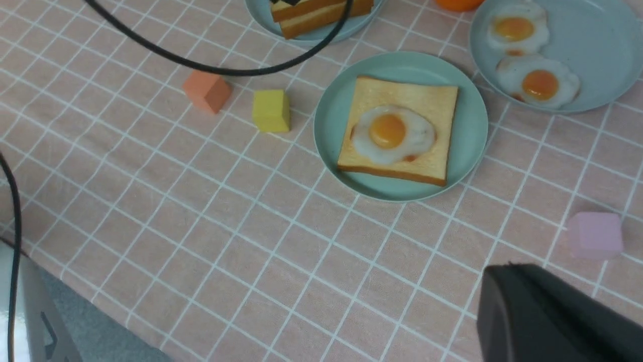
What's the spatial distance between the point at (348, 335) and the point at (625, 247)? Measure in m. about 0.276 m
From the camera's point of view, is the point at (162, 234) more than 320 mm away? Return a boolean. true
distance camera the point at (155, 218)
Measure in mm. about 510 mm
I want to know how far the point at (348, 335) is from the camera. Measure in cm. about 43.6 cm
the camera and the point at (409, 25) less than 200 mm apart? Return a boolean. false
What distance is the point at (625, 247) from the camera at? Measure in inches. about 17.1 in
